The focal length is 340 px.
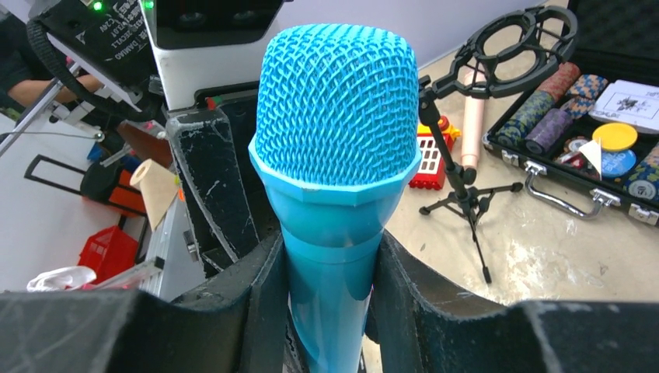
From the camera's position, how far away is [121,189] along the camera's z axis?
2.363 metres

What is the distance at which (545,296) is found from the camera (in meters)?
0.439

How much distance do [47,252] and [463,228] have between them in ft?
8.966

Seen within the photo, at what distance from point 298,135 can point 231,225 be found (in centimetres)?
7.4

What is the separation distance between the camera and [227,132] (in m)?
0.128

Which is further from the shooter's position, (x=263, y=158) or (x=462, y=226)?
(x=462, y=226)

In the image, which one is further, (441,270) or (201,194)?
(441,270)

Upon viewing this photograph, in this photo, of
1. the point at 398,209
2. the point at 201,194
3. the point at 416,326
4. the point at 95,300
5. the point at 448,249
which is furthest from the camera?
the point at 398,209

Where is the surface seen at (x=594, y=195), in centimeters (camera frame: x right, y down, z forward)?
(34.3, 0.6, 44.2)

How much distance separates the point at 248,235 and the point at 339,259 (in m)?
0.058

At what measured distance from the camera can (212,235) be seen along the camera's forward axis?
0.537 feet

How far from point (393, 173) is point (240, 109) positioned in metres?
0.080

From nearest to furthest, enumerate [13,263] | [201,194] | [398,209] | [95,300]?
[95,300]
[201,194]
[398,209]
[13,263]

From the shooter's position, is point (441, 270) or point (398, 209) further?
point (398, 209)

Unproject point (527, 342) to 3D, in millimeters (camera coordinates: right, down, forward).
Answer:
(19, 15, 34)

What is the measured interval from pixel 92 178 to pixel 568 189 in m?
2.658

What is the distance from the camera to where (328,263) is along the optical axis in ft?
0.348

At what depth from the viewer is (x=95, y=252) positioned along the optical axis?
8.175ft

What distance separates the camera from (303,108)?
79mm

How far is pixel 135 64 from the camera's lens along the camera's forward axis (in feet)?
0.569

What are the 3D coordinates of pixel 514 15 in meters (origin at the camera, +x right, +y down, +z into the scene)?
(0.150, -0.148, 0.281)

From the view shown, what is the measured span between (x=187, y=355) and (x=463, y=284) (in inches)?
20.12

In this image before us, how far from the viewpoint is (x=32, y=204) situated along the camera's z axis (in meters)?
2.228
